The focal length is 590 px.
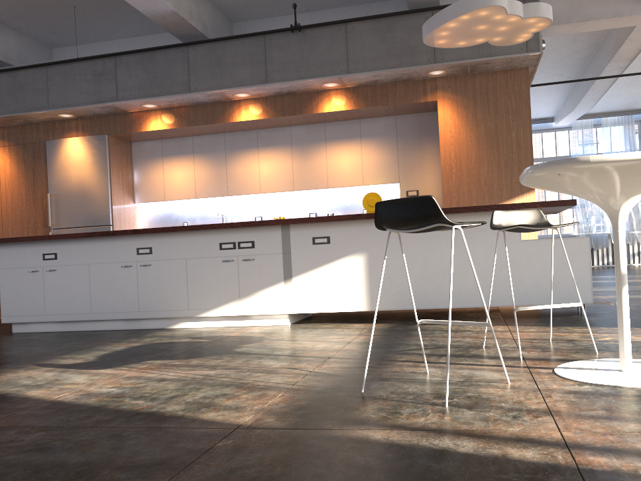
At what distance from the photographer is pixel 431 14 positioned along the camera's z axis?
666cm

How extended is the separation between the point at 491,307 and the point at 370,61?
10.3 ft

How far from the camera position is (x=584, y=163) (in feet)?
7.56

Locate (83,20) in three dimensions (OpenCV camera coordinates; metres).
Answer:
(-3.20, -2.96, 8.14)

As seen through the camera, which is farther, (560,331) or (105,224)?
(105,224)

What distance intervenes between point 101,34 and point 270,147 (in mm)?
2982

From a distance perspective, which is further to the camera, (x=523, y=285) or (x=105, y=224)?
(x=105, y=224)

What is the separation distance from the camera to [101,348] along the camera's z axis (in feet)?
14.7

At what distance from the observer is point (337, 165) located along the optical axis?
26.2 ft

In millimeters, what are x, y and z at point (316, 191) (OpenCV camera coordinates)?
(-55, -693, 8283)

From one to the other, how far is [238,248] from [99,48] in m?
5.17

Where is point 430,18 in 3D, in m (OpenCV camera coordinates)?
(1.02, -2.07, 5.48)

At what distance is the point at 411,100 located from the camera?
23.6 feet

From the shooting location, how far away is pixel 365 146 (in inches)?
310

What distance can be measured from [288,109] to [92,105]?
2.52m

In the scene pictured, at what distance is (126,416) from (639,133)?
52.1 ft

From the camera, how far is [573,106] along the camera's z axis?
40.9 ft

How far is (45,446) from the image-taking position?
2.03 m

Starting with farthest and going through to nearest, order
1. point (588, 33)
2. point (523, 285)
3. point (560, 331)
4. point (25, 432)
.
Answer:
point (588, 33)
point (523, 285)
point (560, 331)
point (25, 432)

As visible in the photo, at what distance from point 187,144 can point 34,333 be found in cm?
360

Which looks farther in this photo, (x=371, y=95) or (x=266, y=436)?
(x=371, y=95)

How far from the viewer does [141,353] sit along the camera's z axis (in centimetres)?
412

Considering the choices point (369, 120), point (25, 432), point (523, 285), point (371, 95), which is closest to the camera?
point (25, 432)
